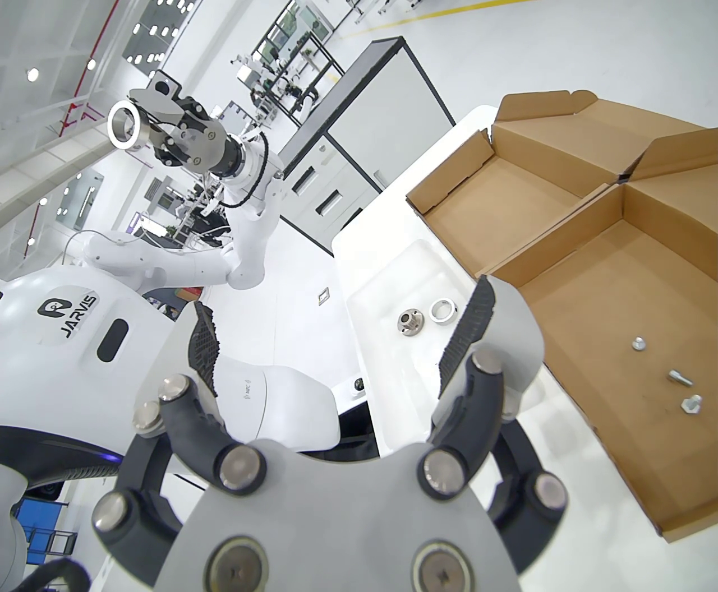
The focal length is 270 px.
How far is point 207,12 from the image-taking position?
4191 millimetres

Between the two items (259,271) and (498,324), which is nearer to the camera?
(498,324)

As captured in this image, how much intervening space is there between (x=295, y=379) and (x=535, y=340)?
0.565 metres

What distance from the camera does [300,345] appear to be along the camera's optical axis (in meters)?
2.256

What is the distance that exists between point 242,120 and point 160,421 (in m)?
6.051

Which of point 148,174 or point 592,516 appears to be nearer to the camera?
point 592,516

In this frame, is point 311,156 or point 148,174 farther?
point 148,174

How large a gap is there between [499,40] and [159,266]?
3.032m

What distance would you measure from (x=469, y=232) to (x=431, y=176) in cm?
17.2

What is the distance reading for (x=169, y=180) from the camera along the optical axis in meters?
5.309

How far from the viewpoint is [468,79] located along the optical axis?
6.980ft

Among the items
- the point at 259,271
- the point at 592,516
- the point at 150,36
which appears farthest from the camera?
the point at 150,36

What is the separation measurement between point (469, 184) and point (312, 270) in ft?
7.229

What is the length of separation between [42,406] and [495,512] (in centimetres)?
43.2

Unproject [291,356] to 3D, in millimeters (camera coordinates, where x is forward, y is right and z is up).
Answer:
(2265, -413, -582)

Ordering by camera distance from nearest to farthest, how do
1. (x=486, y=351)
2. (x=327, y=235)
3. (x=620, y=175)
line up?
(x=486, y=351) < (x=620, y=175) < (x=327, y=235)

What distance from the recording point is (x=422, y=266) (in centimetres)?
53.8

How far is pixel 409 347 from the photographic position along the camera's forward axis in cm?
50.6

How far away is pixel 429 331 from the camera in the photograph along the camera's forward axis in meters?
0.490

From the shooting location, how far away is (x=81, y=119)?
16.156 feet

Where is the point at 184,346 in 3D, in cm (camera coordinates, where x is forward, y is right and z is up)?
(9.3, -5.4, -2.1)

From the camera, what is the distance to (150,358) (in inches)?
15.33

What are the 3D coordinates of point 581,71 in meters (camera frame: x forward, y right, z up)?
(1.322, 1.371, 1.212)
